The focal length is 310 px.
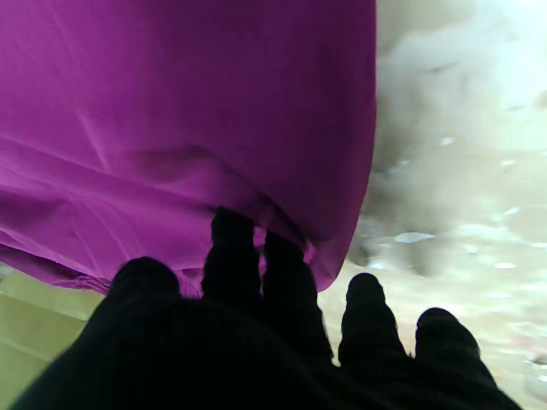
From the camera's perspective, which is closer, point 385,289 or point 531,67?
point 531,67

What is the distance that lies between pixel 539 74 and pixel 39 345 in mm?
566

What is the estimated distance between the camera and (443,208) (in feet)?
0.393

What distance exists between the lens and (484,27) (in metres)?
0.069

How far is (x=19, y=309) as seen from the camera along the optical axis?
0.487m

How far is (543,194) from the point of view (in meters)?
0.099

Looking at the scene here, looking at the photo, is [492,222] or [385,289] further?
[385,289]

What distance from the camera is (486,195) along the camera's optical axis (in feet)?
0.353

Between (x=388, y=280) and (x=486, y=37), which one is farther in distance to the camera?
(x=388, y=280)

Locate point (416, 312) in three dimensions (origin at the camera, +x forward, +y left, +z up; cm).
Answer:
(20.9, -10.0, -7.5)

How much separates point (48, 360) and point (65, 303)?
77 millimetres

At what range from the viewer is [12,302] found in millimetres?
500

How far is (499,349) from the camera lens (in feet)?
0.716

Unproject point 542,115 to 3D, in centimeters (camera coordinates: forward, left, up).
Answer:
(7.9, -7.5, 2.5)

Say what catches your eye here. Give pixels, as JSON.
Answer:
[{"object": "shorts", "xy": [134, 114]}]

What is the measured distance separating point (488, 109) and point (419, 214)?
0.055 m

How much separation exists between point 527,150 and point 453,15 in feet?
0.163

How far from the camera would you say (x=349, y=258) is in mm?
178
